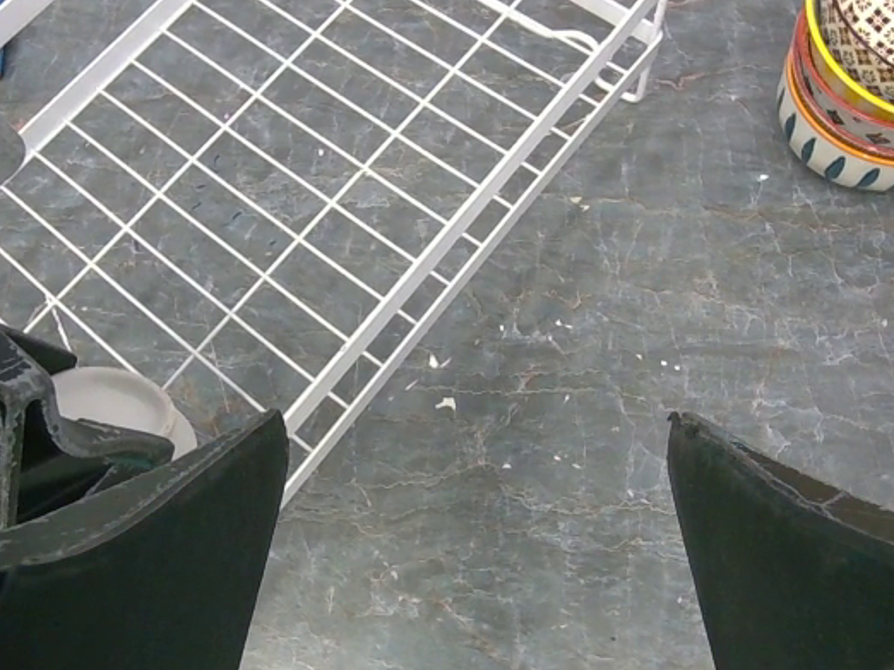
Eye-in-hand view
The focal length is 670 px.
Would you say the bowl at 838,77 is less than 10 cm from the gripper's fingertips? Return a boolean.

false

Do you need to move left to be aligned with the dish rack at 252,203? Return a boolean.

true

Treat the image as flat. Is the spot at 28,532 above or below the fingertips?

Below.

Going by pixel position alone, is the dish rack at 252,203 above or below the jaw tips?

Above.

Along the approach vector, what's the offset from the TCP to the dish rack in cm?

About 24.9 cm.

